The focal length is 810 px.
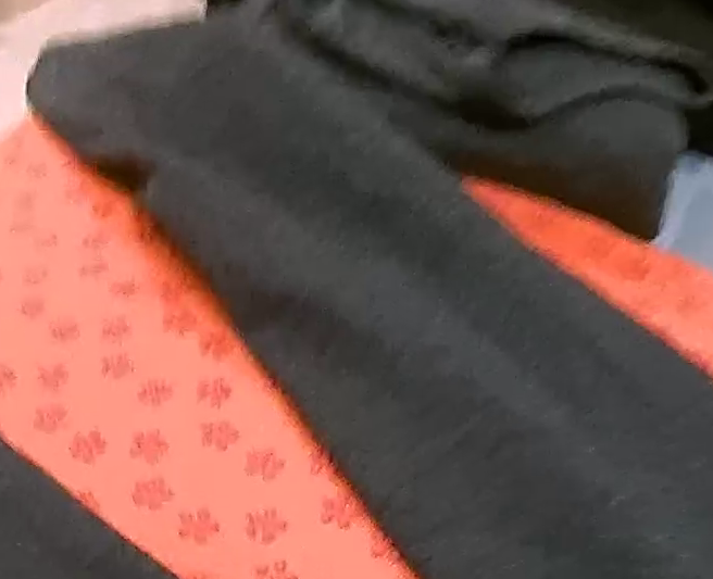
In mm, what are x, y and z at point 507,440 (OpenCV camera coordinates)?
(44, 43, 228)

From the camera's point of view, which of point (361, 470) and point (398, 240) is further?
point (398, 240)

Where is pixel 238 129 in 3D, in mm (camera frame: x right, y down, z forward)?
(-46, -65, 319)

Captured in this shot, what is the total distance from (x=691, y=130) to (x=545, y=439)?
25.6 centimetres

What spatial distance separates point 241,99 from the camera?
1.064 feet

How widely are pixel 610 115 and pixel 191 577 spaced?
0.24 meters

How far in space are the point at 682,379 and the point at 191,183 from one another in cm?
18.5

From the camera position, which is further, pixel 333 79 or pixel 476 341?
pixel 333 79

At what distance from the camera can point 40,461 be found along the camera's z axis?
225 millimetres

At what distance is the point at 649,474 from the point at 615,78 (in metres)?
0.18

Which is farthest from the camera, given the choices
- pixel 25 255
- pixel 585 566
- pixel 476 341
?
pixel 25 255

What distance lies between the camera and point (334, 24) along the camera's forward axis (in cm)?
33.5

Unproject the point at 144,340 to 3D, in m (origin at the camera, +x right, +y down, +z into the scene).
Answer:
(-0.072, 0.016, 0.267)

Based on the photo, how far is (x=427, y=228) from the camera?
28.4 cm

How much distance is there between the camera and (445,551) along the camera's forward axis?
21.0 centimetres

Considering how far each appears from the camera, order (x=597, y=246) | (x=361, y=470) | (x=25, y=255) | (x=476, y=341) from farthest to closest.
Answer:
(x=597, y=246), (x=25, y=255), (x=476, y=341), (x=361, y=470)

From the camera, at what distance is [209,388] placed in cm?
25.4

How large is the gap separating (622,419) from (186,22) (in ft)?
0.85

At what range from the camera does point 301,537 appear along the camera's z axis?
216 millimetres

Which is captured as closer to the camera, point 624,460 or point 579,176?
point 624,460

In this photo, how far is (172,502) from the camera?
22.0 centimetres

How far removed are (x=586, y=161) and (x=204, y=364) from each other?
0.575ft

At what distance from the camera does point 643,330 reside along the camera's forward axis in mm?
271
